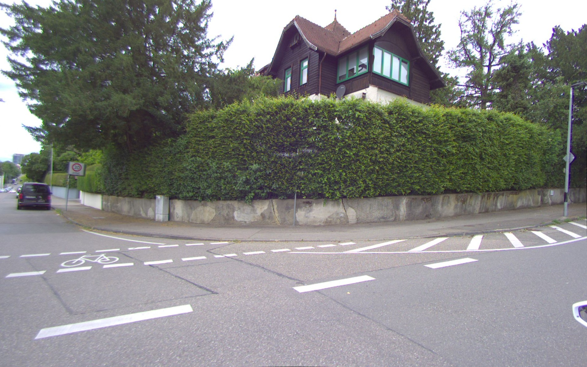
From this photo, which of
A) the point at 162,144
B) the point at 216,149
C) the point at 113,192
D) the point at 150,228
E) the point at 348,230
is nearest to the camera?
the point at 348,230

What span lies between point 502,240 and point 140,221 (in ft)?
46.1

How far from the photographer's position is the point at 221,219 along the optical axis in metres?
12.9

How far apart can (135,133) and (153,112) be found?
310 cm

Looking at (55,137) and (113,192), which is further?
(113,192)

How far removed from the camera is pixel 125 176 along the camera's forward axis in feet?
55.2

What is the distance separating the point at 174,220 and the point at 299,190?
6342mm

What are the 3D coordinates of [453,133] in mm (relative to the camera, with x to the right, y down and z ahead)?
(6889, -2183, 13174)

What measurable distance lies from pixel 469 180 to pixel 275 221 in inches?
360

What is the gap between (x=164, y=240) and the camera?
357 inches

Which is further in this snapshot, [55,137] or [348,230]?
[55,137]

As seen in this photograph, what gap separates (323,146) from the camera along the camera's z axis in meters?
11.5

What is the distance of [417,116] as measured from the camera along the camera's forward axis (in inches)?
481

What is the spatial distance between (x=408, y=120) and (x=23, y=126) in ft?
48.0

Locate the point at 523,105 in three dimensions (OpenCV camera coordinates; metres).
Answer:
(13.45, -4.53, 17.80)

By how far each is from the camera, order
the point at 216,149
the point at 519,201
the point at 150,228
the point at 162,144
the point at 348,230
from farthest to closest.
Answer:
the point at 519,201
the point at 162,144
the point at 216,149
the point at 150,228
the point at 348,230

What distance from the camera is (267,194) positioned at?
12.4 metres

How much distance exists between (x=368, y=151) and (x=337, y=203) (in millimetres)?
2277

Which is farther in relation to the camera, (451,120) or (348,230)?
(451,120)

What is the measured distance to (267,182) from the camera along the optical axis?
469 inches

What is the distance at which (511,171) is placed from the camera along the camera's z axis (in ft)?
53.0

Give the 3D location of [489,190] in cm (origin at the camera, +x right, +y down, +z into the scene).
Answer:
(1003, 23, 1562)

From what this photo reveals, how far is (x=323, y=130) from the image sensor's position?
11.6 m
